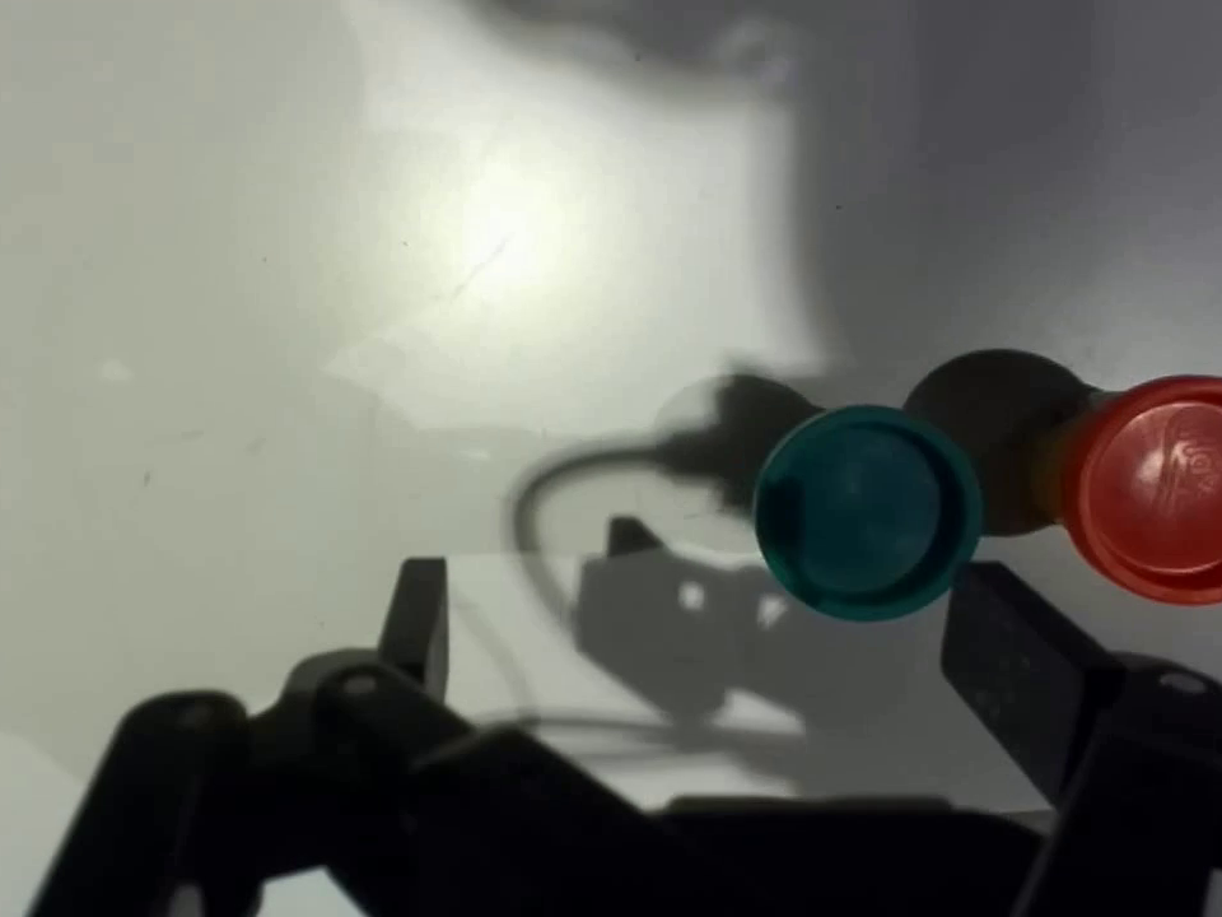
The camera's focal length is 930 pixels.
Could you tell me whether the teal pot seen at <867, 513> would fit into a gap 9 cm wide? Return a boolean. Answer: true
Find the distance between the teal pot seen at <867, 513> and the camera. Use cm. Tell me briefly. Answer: Maybe 22.2 cm.
